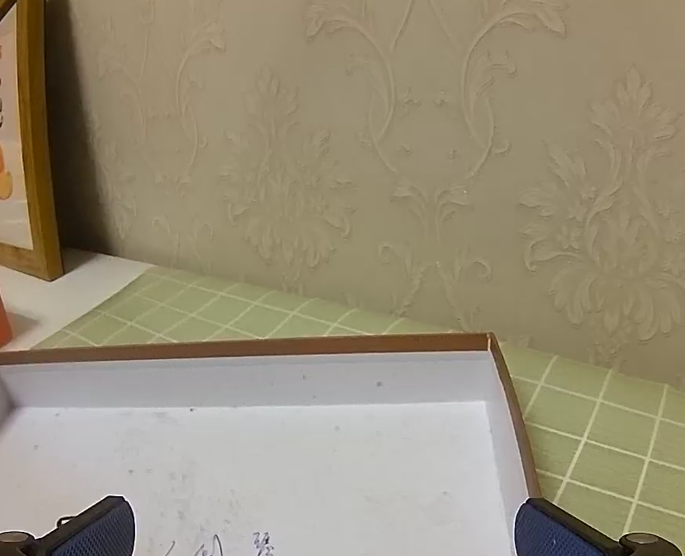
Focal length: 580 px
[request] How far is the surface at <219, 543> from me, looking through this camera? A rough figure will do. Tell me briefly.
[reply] From the viewpoint of this photo, the surface at <219, 543> is 0.23 m away.
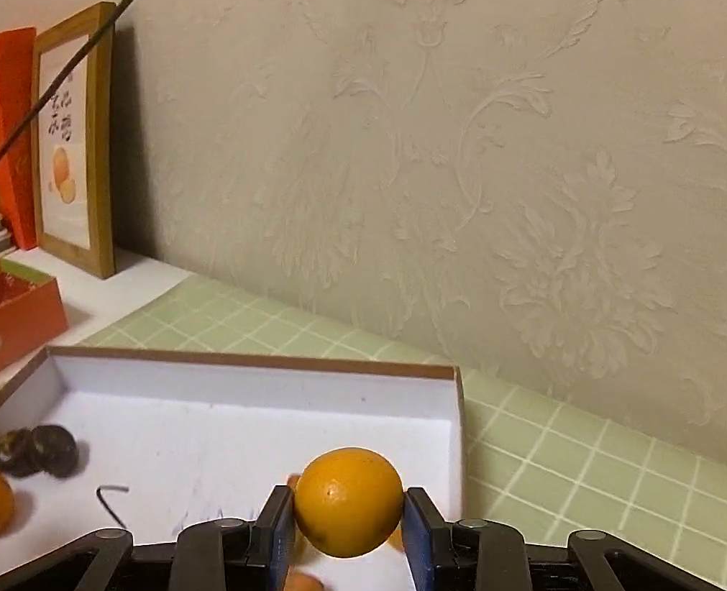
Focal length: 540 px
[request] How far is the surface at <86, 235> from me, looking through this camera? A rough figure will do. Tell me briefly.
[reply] From the viewpoint of this photo, the surface at <86, 235> is 0.61 m away.
